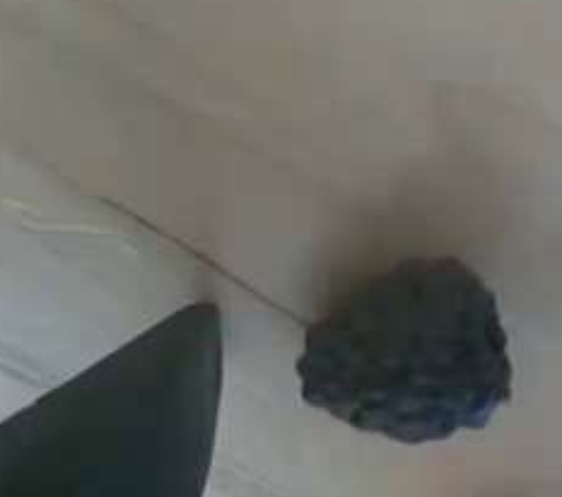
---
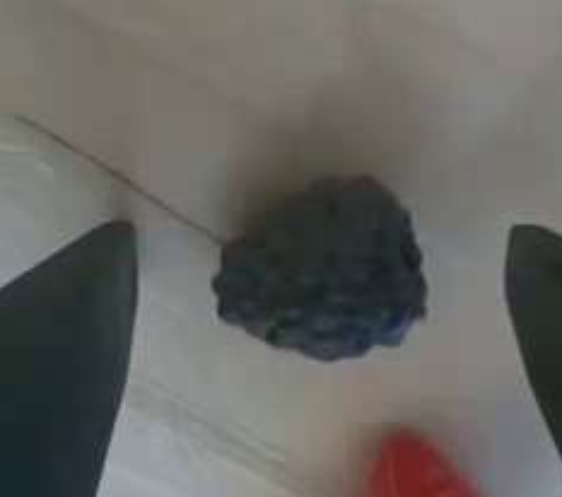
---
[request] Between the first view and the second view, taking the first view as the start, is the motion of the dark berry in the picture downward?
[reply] No
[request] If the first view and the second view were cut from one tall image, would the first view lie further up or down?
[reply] Up
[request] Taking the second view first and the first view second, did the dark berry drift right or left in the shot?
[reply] Right
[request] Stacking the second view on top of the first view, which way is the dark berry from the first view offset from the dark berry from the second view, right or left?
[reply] Right
